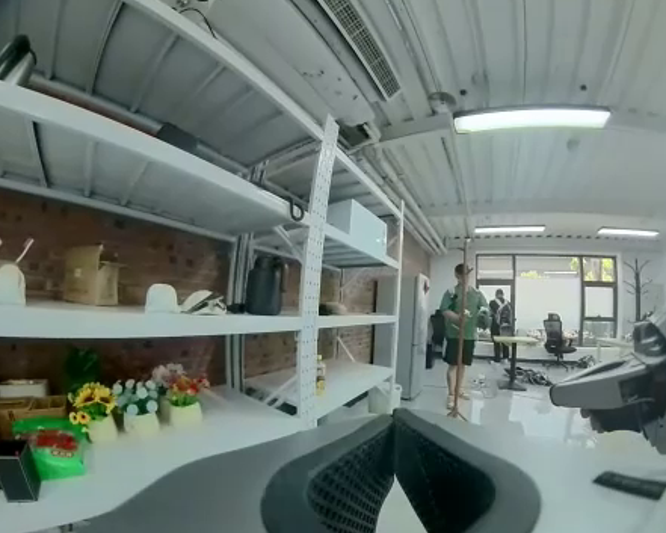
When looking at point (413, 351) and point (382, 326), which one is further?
point (382, 326)

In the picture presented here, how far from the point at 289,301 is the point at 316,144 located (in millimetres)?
1078

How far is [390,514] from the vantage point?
74.2 centimetres

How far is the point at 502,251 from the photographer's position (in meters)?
4.386

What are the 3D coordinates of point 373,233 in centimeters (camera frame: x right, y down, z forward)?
(26.6, -22.7, 152.3)

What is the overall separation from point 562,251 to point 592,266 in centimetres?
92.0

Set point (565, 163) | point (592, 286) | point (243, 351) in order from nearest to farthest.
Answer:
point (243, 351) < point (565, 163) < point (592, 286)

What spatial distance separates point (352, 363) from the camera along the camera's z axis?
1.798 metres

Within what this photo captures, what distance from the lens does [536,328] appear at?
3685 millimetres

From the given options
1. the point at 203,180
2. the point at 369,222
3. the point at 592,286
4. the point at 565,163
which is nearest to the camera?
the point at 203,180

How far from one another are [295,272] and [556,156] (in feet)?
9.941

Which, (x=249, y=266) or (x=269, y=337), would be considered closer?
(x=249, y=266)

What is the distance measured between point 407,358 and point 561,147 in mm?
2970

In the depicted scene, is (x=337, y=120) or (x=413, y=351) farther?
(x=413, y=351)

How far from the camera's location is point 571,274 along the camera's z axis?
346.0 cm

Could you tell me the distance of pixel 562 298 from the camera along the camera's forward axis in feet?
11.424

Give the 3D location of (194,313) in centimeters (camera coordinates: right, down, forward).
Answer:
(-38.8, 11.5, 60.7)

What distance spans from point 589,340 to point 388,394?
5.480 meters

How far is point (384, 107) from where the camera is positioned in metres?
1.927

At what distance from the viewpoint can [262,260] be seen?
87.2 cm

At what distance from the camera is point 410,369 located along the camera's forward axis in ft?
7.490

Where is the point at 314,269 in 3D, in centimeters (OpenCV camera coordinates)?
(-7.6, 1.2, 98.1)

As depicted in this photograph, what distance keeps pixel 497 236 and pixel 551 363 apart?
3.213 metres
